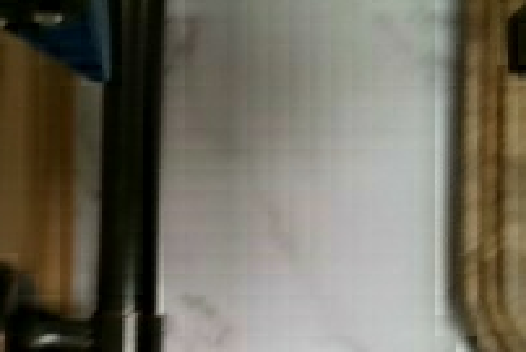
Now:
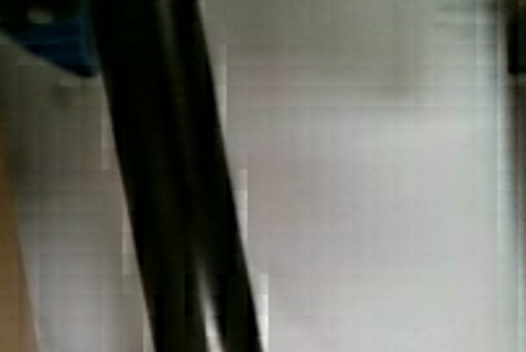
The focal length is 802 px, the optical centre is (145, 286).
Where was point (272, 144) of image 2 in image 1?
[292, 130]
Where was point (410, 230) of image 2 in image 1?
[373, 204]
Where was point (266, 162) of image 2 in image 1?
[287, 142]
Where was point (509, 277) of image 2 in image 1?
[434, 247]
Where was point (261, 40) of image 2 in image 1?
[299, 60]
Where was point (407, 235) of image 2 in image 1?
[371, 207]
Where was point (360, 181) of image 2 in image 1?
[347, 165]
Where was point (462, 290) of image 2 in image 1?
[401, 250]
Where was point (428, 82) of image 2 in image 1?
[405, 106]
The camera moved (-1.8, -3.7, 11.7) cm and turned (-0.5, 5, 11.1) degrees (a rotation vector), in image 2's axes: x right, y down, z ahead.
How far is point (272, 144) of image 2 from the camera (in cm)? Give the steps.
Same point in image 1: (292, 130)
Lens distortion: small
With the camera's turn undone = (292, 130) rotated by (0.5, -5, -11.1) degrees = (188, 106)
Shift in x = 188 - 272 = -84 px
Pixels from centre = 188 - 145 = 43 px
Depth = (focal length * move right - pixels from centre * move ahead) / shift = (802 * (-1.8) - 43 * 11.7) / (-84) = (-1443.6 - 503.1) / (-84) = -1946.7 / (-84) = 23.2 cm
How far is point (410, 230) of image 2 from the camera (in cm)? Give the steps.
Same point in image 1: (373, 204)
Lens distortion: small
With the camera's turn undone = (373, 204) rotated by (0.5, -5, -11.1) degrees = (279, 164)
Shift in x = 279 - 410 = -131 px
Pixels from centre = 279 - 145 = 134 px
Depth = (focal length * move right - pixels from centre * move ahead) / shift = (802 * (-1.8) - 134 * 11.7) / (-131) = (-1443.6 - 1567.8) / (-131) = -3011.4 / (-131) = 23.0 cm
